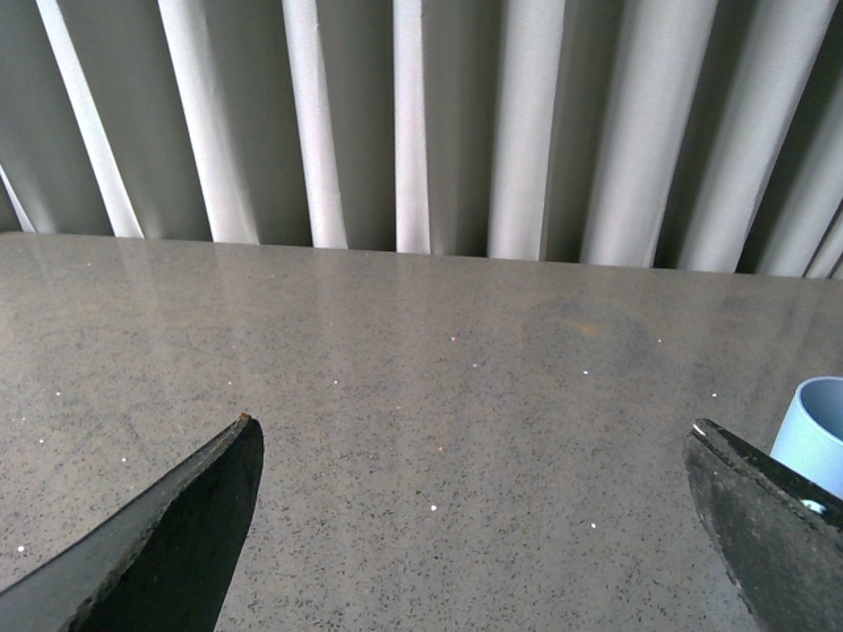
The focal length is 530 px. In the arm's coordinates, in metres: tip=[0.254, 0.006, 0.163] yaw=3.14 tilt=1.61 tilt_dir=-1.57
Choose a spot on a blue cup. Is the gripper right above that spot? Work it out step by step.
Blue cup: at (809, 440)
Spot straight below the gripper: below the image
Gap right in the image: about 0.228 m
Gap up in the image: about 0.161 m
Image right, in the arm's axes = (cos(yaw), sin(yaw)) = (cos(3.14), sin(3.14)) = (-1.000, 0.002)
Image up, in the arm's axes = (-sin(yaw), cos(yaw)) = (-0.002, -1.000)
Move = gap right * image right + gap up * image up = 0.228 * (-1.000, 0.002) + 0.161 * (-0.002, -1.000) = (-0.228, -0.161) m
New position = tip + move = (0.254, 0.006) + (-0.228, -0.161) = (0.026, -0.155) m
Distance to move = sqrt((-0.228)^2 + (-0.161)^2) = 0.279 m
Lined up (within 0.02 m)? 0.279 >= 0.02, so no
